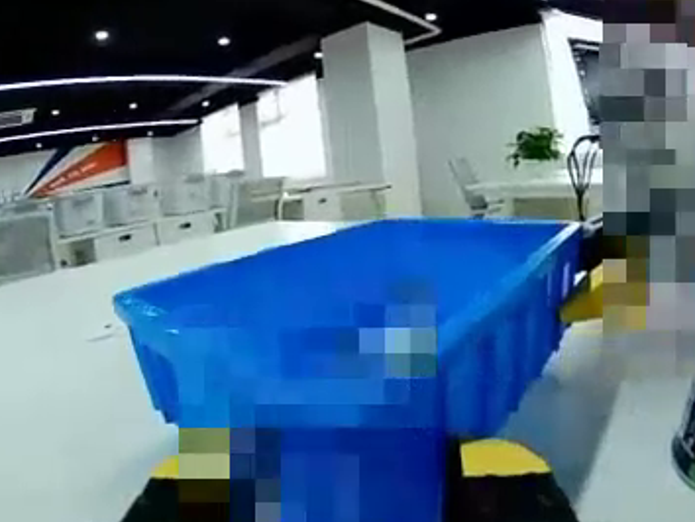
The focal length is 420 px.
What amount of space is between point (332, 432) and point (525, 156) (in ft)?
9.573

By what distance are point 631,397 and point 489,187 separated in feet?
7.252

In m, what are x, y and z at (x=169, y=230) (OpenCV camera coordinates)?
(-1.077, -0.177, 2.344)

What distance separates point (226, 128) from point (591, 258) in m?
6.185

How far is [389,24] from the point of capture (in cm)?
426.8

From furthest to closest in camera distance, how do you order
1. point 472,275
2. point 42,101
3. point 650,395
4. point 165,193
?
point 42,101 → point 165,193 → point 472,275 → point 650,395

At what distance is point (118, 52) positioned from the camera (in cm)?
379.6

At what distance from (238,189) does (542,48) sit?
367.5 centimetres

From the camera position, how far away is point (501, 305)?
0.123m

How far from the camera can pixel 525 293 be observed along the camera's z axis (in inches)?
5.78

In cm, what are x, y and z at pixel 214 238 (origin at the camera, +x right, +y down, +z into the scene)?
(-34.6, -5.7, 104.4)

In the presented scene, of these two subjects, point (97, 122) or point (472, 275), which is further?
point (97, 122)

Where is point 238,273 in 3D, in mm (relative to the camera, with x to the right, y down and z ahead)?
(-62, 8, 232)

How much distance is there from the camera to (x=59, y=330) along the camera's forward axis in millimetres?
398

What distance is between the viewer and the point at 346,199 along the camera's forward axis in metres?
3.830

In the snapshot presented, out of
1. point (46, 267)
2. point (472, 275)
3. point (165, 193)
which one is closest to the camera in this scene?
point (472, 275)

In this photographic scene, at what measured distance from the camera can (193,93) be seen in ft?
18.261

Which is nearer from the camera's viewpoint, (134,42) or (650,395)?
(650,395)

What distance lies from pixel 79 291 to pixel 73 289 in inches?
1.33

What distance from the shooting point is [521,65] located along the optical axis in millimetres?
4050

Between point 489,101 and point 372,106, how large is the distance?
1467 millimetres

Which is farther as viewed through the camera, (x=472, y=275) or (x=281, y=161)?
(x=281, y=161)

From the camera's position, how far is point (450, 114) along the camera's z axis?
188.39 inches
